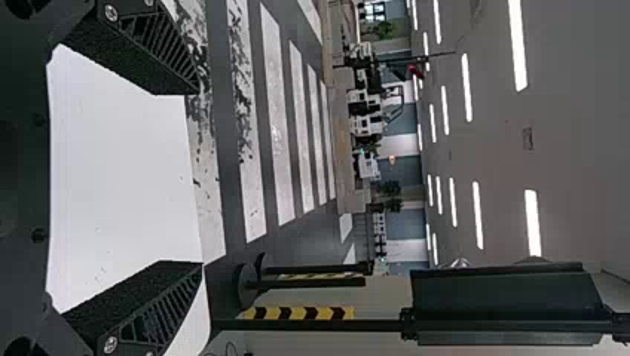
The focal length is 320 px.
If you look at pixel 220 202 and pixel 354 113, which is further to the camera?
pixel 354 113

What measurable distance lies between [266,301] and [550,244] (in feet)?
9.647

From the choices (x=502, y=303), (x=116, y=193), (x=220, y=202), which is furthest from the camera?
(x=220, y=202)

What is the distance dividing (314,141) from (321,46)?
2486 millimetres

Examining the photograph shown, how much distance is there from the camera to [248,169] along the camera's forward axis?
2.637m

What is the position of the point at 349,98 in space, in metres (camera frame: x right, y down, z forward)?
(0.843, -2.208, 9.120)

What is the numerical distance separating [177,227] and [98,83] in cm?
25.2

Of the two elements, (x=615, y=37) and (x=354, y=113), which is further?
(x=354, y=113)

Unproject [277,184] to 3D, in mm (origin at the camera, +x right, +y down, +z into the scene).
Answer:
(-430, 81, 3241)

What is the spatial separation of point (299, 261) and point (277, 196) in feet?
3.301

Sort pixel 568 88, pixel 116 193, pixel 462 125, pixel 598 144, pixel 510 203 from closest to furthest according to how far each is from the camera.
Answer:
1. pixel 116 193
2. pixel 598 144
3. pixel 568 88
4. pixel 510 203
5. pixel 462 125

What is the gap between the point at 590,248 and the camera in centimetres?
266.2

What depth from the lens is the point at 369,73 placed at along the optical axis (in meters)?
9.525

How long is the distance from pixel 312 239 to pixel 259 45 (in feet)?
8.451

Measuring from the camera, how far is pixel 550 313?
1.292 m

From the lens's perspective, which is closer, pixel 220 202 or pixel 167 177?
pixel 167 177

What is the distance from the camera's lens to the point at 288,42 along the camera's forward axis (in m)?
4.082

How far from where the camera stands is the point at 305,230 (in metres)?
4.137

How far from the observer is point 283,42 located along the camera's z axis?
3.840 metres

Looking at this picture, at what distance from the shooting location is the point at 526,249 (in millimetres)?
3926

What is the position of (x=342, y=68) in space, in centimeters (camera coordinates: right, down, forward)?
(46.2, -222.4, 664.4)

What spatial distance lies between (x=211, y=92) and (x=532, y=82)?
3.308m

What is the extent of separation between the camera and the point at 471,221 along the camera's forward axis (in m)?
6.520
